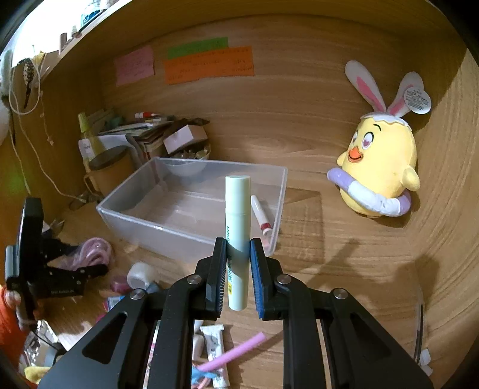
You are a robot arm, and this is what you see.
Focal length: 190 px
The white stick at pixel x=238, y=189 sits 10.2 cm from the camera.
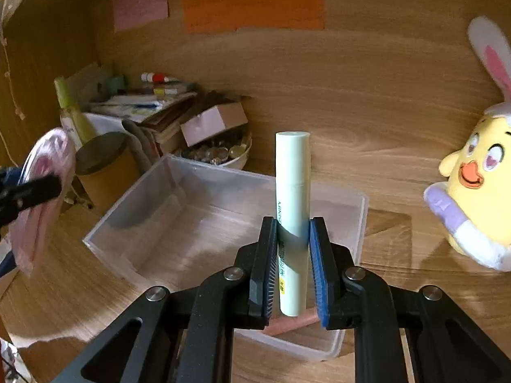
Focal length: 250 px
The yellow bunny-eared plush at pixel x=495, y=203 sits 18.2 cm from the camera.
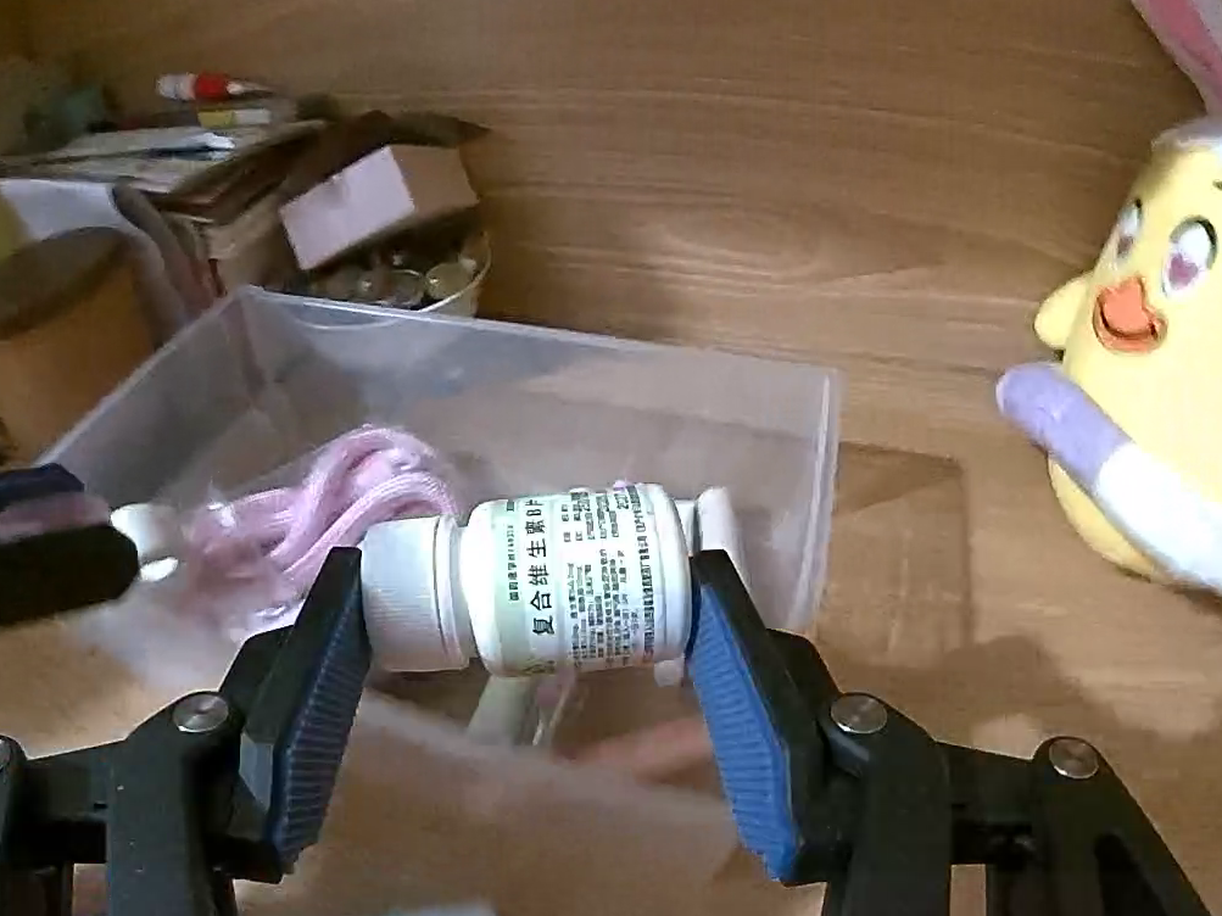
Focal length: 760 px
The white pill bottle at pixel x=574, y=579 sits 10.7 cm from the camera.
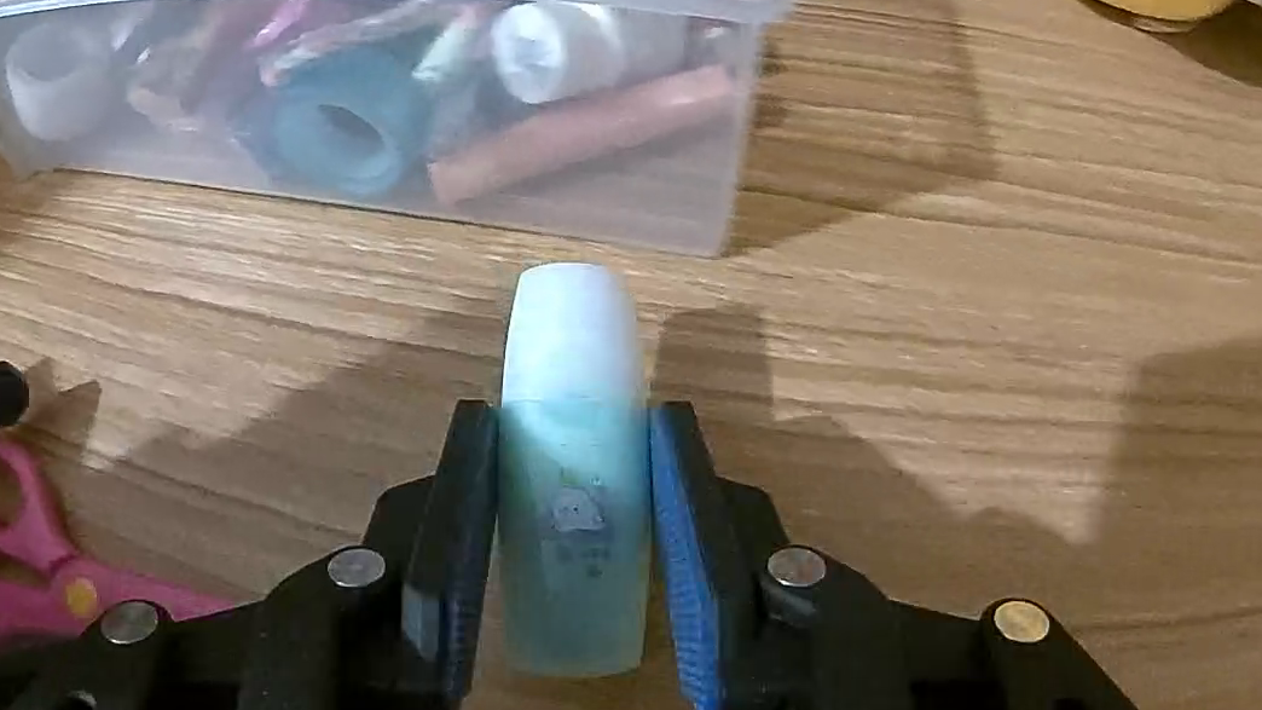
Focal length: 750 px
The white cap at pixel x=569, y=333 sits 12.9 cm from the camera.
